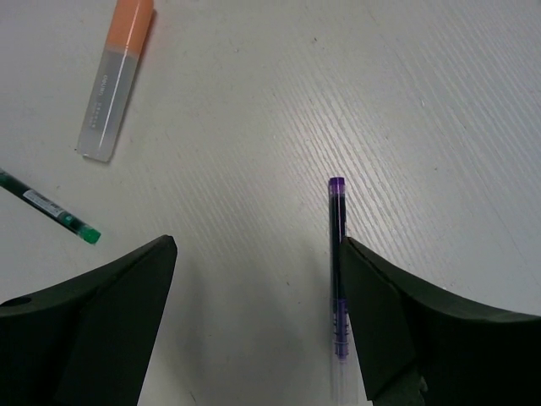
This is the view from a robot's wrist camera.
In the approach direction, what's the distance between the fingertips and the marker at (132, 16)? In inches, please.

6.1 in.

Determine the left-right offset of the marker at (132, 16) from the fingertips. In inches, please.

Left: 3.4 in.

